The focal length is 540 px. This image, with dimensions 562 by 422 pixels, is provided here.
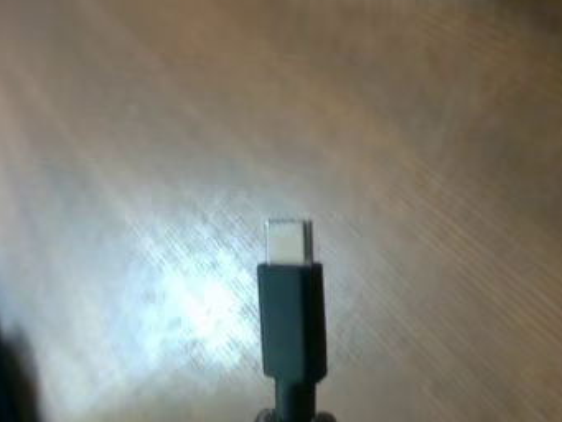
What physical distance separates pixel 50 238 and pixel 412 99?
257mm

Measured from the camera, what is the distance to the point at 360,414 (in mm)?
177

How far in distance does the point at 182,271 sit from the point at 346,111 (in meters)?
0.108

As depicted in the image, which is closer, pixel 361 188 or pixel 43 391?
pixel 361 188

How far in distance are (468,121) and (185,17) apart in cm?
17.8

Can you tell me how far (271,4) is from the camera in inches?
9.74

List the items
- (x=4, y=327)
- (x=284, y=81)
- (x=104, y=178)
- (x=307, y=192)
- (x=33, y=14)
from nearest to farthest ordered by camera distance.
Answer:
(x=307, y=192) → (x=284, y=81) → (x=104, y=178) → (x=4, y=327) → (x=33, y=14)

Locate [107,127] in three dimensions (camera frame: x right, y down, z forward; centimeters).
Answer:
(-10.2, -4.9, 32.4)

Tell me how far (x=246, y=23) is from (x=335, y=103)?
0.243 feet

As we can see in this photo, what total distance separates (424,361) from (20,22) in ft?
1.414

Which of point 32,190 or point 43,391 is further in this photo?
point 32,190

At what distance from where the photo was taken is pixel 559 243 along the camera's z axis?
146 mm

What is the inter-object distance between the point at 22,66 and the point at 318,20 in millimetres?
299

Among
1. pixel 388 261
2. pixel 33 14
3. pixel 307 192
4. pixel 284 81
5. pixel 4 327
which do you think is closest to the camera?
pixel 388 261

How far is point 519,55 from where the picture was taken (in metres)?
0.166

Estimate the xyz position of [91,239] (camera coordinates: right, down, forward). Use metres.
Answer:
(-0.109, 0.017, 0.313)

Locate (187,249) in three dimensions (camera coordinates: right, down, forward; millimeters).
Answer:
(-44, 18, 253)

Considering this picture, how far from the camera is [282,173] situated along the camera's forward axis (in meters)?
0.222

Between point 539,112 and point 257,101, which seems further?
point 257,101

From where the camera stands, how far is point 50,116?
0.380m

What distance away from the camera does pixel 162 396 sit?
246 mm

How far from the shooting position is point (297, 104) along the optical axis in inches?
8.80

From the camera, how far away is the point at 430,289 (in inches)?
6.63
